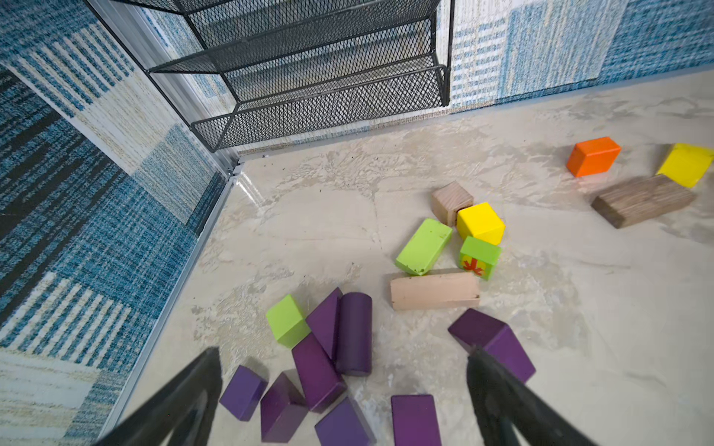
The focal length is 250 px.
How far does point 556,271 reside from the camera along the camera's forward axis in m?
0.220

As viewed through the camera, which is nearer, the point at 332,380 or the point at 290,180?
the point at 332,380

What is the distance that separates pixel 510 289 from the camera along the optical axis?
221mm

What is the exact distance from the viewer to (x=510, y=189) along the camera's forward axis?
0.281m

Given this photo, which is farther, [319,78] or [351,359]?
[319,78]

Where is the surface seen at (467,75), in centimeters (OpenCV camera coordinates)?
(18.5, -19.9, 37.6)

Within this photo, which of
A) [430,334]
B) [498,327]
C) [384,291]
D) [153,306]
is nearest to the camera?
[498,327]

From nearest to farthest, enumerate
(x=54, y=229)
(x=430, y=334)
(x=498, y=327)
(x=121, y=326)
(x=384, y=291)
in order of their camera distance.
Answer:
1. (x=498, y=327)
2. (x=430, y=334)
3. (x=384, y=291)
4. (x=54, y=229)
5. (x=121, y=326)

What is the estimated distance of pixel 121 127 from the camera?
13.81 inches

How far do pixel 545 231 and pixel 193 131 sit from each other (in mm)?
419

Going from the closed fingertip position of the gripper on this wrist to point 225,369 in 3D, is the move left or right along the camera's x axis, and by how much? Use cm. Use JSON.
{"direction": "left", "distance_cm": 12.0}

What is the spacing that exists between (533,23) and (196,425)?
0.486 metres

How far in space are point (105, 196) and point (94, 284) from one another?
106 mm

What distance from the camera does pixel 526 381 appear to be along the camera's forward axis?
0.183 m

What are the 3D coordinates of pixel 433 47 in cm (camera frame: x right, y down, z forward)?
(11.9, -21.3, 33.4)

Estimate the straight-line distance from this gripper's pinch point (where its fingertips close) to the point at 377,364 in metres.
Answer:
0.142

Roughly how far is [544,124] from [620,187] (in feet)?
0.411

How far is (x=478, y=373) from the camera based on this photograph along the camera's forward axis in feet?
0.287

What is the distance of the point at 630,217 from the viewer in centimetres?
21.6

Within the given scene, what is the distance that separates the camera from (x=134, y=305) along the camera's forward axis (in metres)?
0.346

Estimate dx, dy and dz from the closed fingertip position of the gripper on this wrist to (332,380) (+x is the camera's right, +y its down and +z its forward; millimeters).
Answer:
(-10, 71, 101)

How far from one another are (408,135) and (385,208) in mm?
140

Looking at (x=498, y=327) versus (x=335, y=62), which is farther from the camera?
(x=335, y=62)

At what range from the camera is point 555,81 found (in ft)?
1.212

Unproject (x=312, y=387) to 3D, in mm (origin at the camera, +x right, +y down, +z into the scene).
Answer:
(-26, 129, 201)

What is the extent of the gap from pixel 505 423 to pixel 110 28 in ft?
1.790

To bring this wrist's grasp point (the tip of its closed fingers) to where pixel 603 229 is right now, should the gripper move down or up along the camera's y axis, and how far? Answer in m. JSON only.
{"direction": "up", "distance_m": 0.039}
